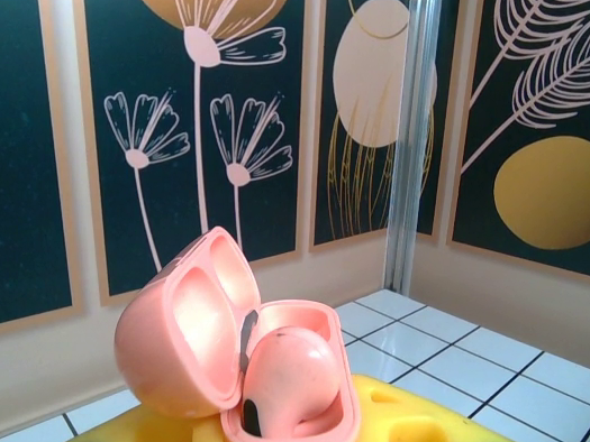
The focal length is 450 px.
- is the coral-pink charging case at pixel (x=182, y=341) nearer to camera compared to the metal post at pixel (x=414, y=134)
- Yep.
